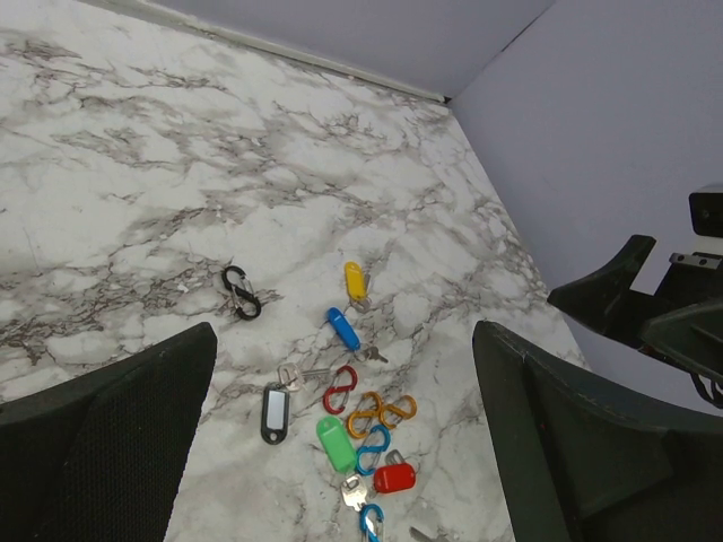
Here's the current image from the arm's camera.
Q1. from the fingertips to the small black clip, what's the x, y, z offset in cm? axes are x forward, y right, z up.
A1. (23.1, -9.9, 0.7)

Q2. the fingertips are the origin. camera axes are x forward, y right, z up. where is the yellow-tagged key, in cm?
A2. (33.2, -0.4, 1.9)

